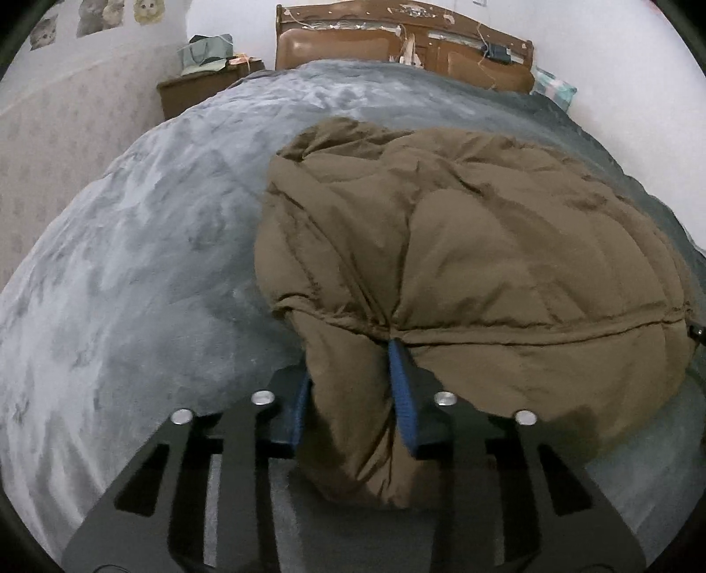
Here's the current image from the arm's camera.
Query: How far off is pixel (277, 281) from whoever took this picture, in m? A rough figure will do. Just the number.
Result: 0.13
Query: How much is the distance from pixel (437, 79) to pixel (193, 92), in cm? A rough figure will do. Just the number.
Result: 142
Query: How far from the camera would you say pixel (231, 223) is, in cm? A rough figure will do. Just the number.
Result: 20
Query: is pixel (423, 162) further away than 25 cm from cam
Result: No
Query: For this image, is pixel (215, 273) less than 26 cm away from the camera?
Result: Yes
